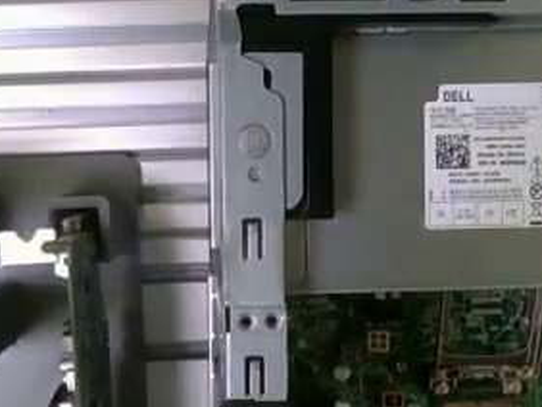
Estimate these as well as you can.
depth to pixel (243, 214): 209 mm.
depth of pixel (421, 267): 230 mm.
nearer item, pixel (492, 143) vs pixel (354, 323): Pixel (492, 143).
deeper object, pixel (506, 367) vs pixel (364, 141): Pixel (506, 367).
